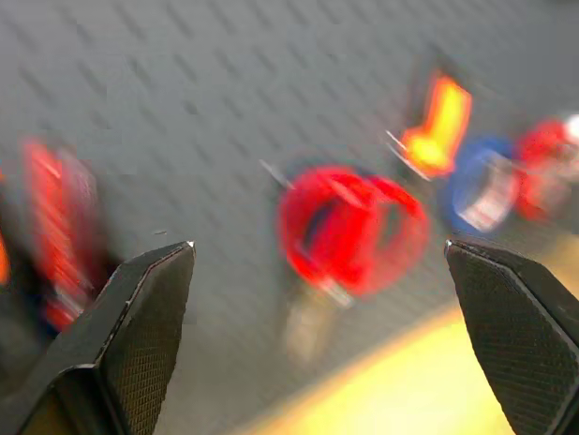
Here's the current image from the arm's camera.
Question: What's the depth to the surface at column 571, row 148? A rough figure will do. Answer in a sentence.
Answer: The camera is 419 millimeters from the surface at column 571, row 148.

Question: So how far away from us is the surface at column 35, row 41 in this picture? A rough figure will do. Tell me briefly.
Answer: Its depth is about 177 millimeters.

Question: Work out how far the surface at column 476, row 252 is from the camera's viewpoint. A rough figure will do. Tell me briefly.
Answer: It's about 91 millimeters away.

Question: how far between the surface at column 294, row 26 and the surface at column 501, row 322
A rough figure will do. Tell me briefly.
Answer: It comes to 220 millimeters.

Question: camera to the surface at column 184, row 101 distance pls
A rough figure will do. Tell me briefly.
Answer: About 223 millimeters from the camera.

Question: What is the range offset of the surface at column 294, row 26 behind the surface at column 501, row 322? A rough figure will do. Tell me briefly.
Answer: By about 159 millimeters.

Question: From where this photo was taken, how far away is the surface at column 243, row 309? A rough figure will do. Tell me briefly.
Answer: It's about 315 millimeters away.

